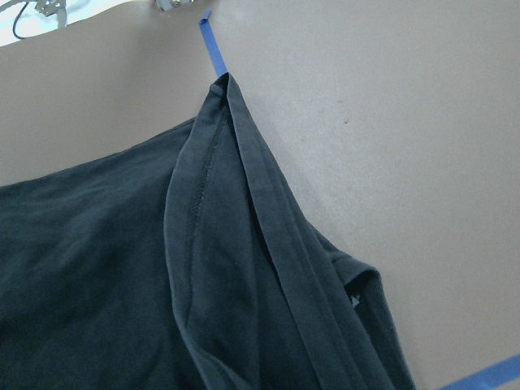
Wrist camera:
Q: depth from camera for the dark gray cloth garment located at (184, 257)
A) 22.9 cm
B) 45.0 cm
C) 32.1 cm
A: A)
